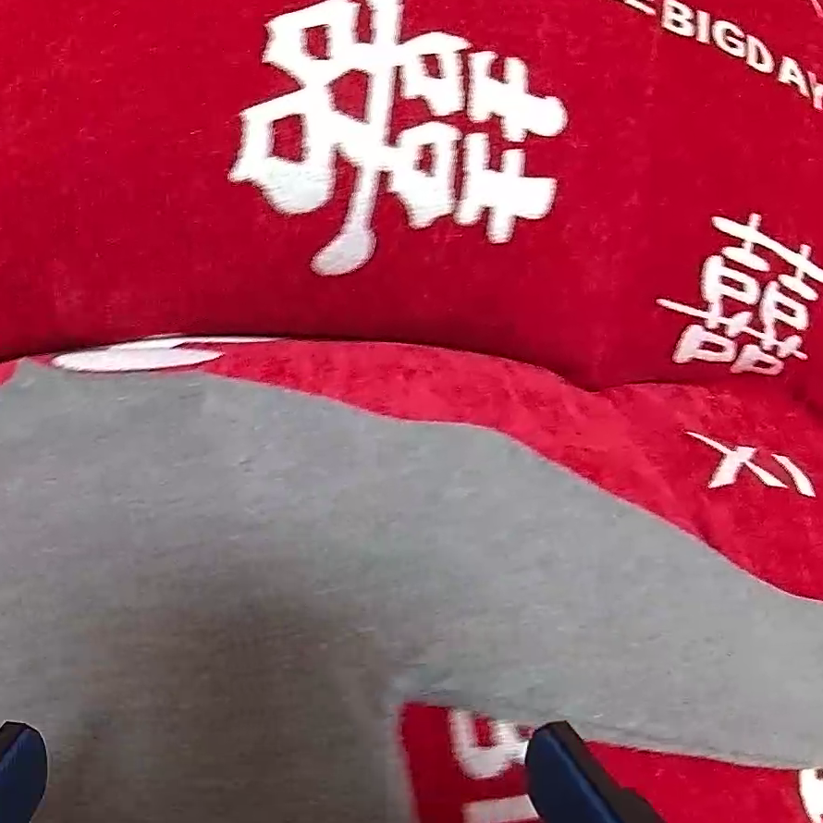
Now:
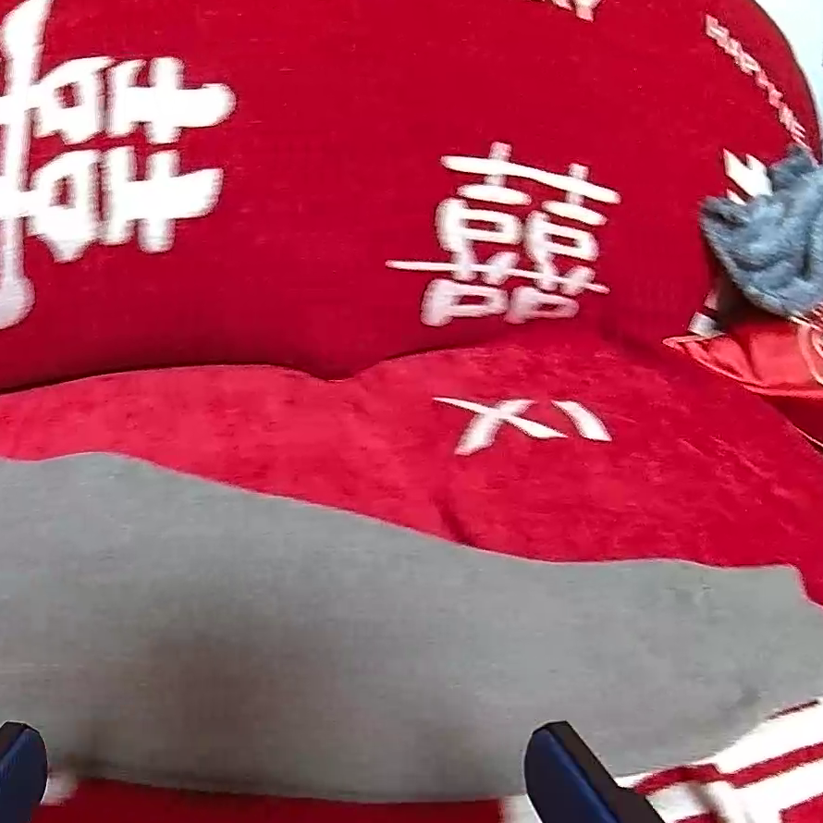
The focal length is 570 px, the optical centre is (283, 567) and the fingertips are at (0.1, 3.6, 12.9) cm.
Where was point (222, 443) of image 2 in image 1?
[550, 438]
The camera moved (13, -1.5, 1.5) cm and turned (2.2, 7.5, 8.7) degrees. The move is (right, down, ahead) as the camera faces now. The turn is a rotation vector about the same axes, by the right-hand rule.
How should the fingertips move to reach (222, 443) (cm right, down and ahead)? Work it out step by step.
In image 1: (550, 438)
Lens distortion: too large to triangulate
Depth ≈ 28.8 cm
Right of the camera = (x − centre x) × depth / focal length = (222 − 283) × 28.8 / 570 = -3.1 cm
Down from the camera = (y − centre y) × depth / focal length = (443 − 567) × 28.8 / 570 = -6.3 cm
Offset = (right, down, depth) − fingertips = (-3.1, -6.3, 28.8) − (0.1, 3.6, 12.9) = (-3.2, -9.9, 15.9) cm
If I closed now, would that point be between the fingertips? no
